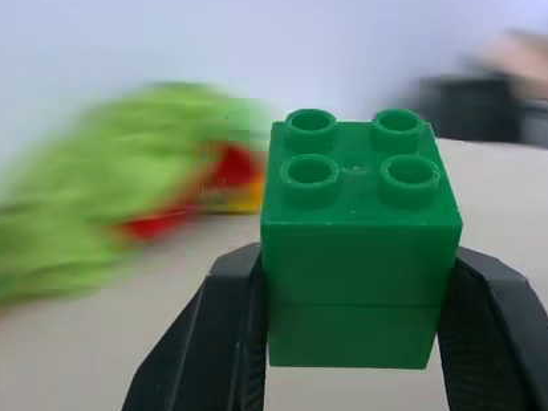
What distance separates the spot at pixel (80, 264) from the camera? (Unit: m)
~0.471 m.
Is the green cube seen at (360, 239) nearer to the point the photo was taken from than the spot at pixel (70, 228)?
Yes.
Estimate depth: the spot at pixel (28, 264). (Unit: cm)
~46.1 cm.
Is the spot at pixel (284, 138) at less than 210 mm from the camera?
Yes.
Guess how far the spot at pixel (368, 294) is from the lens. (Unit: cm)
~9.0 cm.
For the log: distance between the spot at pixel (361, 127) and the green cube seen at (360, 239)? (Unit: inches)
~1.2 in.
